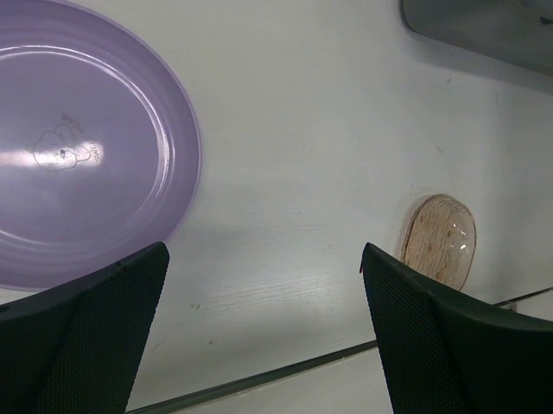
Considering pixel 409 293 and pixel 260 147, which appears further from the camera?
pixel 260 147

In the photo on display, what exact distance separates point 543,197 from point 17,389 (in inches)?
30.14

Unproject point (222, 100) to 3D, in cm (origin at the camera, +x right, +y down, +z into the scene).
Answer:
(-4.9, -10.0, 30.8)

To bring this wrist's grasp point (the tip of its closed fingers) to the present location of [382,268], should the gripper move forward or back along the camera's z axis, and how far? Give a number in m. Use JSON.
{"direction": "back", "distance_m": 0.032}

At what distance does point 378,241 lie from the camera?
0.415m

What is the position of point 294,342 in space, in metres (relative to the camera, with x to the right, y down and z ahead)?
(0.019, 0.144, 0.366)

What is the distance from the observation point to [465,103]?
0.482 metres

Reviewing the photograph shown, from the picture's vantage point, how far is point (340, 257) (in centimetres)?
38.9

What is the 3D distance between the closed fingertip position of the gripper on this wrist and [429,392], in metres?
0.085

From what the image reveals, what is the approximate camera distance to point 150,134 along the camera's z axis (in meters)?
0.280

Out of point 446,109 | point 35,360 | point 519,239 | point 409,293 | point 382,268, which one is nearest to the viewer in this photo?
point 35,360

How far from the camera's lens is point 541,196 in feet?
1.989

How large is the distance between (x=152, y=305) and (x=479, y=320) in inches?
4.36

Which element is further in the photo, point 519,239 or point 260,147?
point 519,239

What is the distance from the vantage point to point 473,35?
410 mm

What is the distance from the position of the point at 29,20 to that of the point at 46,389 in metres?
0.264

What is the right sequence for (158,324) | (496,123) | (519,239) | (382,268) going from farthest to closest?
(519,239) > (496,123) > (158,324) > (382,268)

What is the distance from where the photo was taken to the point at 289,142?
34.6cm

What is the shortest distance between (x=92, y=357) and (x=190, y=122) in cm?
22.9

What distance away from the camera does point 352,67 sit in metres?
0.378

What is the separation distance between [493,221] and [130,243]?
533mm

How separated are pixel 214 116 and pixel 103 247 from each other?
145mm

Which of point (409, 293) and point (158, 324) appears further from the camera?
point (158, 324)

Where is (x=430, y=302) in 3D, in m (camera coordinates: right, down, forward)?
(0.038, 0.023, 0.083)

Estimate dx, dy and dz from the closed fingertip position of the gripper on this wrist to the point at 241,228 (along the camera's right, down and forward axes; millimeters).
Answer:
(-27, 1, 177)

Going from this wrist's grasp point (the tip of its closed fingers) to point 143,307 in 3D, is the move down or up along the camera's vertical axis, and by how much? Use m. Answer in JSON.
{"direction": "down", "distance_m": 0.018}

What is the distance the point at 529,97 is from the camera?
0.565 metres
